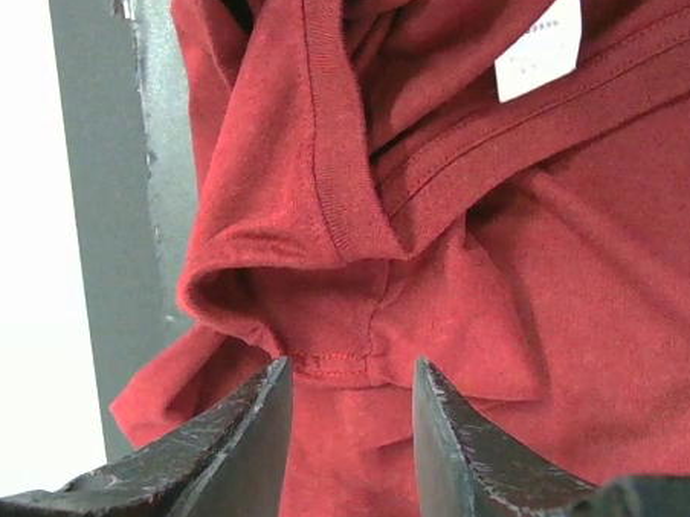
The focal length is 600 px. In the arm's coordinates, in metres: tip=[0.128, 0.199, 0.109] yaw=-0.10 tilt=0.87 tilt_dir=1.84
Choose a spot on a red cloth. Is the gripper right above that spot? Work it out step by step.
Red cloth: at (611, 249)
Spot straight below the gripper: (437, 333)
Error right in the picture ≈ 0.056 m
Error up in the picture ≈ 0.030 m
Picture right, in the arm's axes = (cos(yaw), sin(yaw)) = (cos(-0.10), sin(-0.10)) = (0.995, -0.100)
Picture up, in the arm's axes = (-sin(yaw), cos(yaw)) = (0.100, 0.995)
Move = error right × picture right + error up × picture up = 0.056 × (0.995, -0.100) + 0.030 × (0.100, 0.995) = (0.059, 0.024) m
Target = tip + move = (0.128, 0.199) + (0.059, 0.024) = (0.187, 0.223) m
Distance to move = √(0.059² + 0.024²) = 0.064 m
Lined up (within 0.02 m)? 0.064 ≥ 0.02, so no
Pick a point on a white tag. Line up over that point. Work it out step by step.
White tag: at (544, 55)
Spot straight below the gripper: (437, 333)
Error right in the picture ≈ 0.034 m
Error up in the picture ≈ 0.097 m
Picture right, in the arm's axes = (cos(yaw), sin(yaw)) = (cos(-0.10), sin(-0.10)) = (0.995, -0.100)
Picture up, in the arm's axes = (-sin(yaw), cos(yaw)) = (0.100, 0.995)
Move = error right × picture right + error up × picture up = 0.034 × (0.995, -0.100) + 0.097 × (0.100, 0.995) = (0.044, 0.093) m
Target = tip + move = (0.128, 0.199) + (0.044, 0.093) = (0.172, 0.292) m
Distance to move = √(0.044² + 0.093²) = 0.103 m
Lined up to begin with (within 0.02 m)? 0.103 ≥ 0.02, so no
